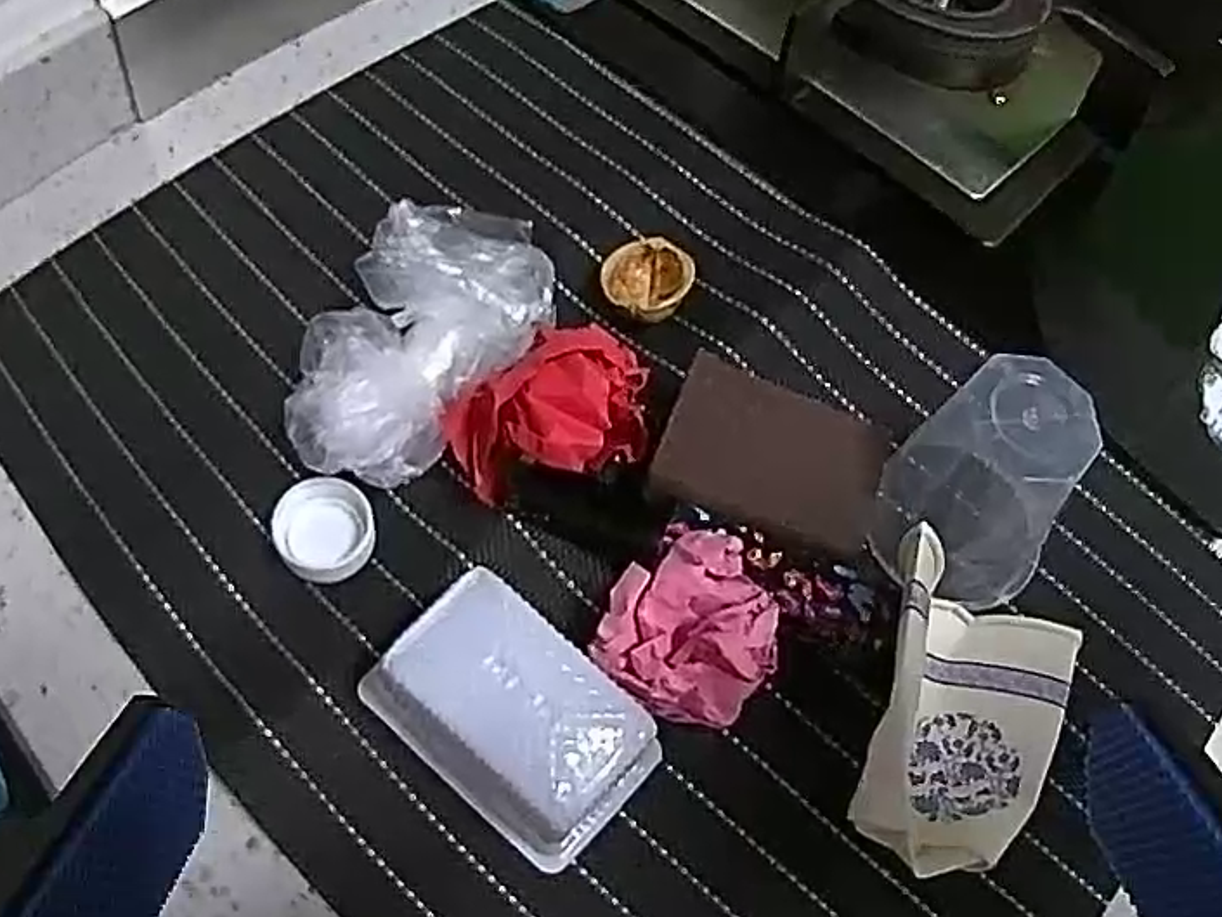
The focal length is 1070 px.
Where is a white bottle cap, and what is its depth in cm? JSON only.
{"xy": [321, 529], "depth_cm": 32.4}
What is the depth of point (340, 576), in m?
0.319
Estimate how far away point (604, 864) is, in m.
0.286
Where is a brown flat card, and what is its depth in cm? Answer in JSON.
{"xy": [767, 449], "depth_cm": 33.4}
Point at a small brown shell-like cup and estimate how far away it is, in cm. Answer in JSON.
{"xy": [645, 276], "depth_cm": 39.2}
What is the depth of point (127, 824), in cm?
8.6
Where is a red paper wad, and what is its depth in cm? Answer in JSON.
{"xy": [552, 411], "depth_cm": 31.1}
